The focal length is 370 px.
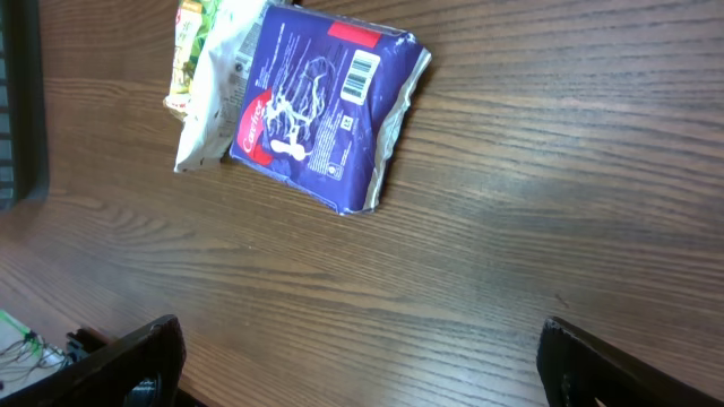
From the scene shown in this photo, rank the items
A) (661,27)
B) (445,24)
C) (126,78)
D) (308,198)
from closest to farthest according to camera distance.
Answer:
(661,27) < (445,24) < (308,198) < (126,78)

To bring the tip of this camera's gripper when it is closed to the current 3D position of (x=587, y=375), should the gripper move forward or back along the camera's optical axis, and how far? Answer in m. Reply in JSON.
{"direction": "back", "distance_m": 0.021}

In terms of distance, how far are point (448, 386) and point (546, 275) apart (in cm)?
11.9

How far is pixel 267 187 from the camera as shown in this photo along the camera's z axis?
0.359m

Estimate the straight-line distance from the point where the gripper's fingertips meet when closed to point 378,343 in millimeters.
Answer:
238

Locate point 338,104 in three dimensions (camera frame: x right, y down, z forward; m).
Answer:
(-0.013, -0.066, 0.249)

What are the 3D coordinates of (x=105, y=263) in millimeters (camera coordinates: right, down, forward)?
(-352, 87, 506)

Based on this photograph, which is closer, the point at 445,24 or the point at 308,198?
the point at 445,24

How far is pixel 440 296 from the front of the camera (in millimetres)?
287

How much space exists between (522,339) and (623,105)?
0.169m

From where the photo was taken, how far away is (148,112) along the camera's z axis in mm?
434

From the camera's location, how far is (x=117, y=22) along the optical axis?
447mm

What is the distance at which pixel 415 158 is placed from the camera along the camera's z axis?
0.941 ft

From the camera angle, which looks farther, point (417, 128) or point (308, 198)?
point (308, 198)

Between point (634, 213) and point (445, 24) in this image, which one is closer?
point (634, 213)

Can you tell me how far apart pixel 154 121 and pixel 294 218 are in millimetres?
228

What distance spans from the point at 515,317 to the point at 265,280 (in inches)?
9.19

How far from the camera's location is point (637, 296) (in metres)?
0.228

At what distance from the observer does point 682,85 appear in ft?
0.689

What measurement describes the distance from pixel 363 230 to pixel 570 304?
6.33 inches

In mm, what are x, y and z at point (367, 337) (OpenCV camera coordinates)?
(7, 119, 320)

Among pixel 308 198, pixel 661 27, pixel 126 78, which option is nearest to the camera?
pixel 661 27

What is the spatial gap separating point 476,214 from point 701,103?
5.55 inches

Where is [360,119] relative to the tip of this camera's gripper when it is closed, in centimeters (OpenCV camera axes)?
(0.1, -9.0, 14.9)

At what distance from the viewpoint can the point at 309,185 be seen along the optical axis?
268mm

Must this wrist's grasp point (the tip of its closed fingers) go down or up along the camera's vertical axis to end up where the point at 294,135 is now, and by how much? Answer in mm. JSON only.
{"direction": "up", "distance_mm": 82}

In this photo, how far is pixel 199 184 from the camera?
403mm
